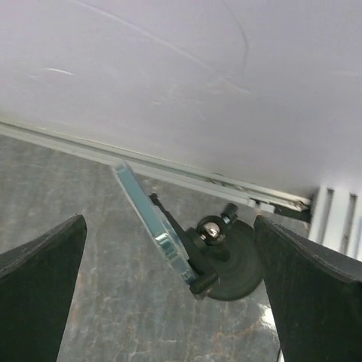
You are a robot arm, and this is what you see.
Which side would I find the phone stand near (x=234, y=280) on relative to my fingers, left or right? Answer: right
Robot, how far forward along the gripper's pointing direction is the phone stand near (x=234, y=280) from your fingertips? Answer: about 6.9 cm
